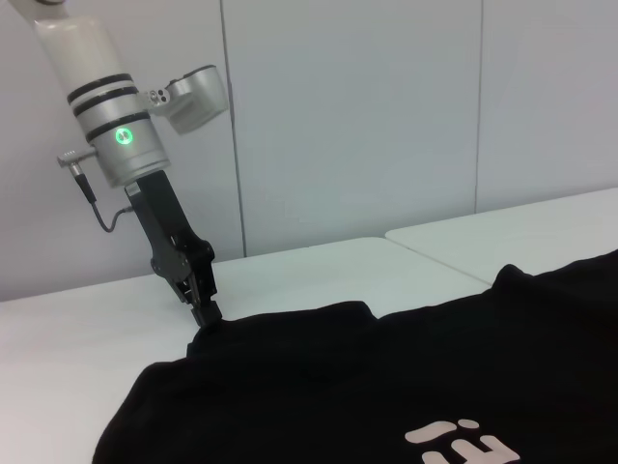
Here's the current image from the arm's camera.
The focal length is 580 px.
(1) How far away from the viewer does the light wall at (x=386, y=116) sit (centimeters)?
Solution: 85.5 cm
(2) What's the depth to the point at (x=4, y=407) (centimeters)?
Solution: 45.8 cm
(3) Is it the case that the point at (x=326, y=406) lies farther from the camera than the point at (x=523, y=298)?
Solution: No
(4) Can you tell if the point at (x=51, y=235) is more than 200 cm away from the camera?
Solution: No
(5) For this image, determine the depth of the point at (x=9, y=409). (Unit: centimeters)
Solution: 45.5 cm
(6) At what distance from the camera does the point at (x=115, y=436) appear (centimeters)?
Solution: 39.9 cm
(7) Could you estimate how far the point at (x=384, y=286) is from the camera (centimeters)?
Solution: 66.2 cm
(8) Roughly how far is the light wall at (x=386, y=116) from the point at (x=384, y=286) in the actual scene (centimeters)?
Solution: 30.2 cm
